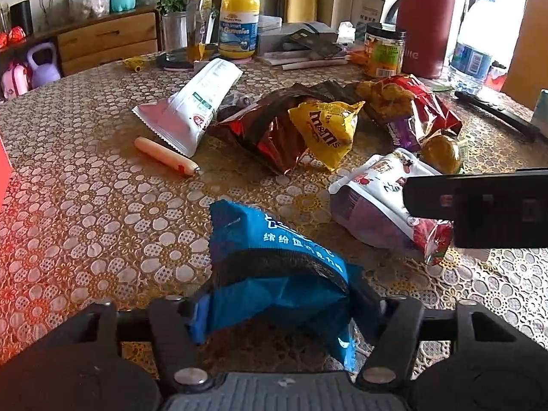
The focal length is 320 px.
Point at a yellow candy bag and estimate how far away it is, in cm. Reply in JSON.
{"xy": [328, 125], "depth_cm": 22.5}
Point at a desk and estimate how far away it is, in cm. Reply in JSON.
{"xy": [75, 159], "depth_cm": 25.4}
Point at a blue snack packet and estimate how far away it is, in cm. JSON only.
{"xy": [276, 263], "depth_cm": 12.3}
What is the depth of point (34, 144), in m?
0.273
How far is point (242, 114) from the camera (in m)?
0.264
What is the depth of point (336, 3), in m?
1.333
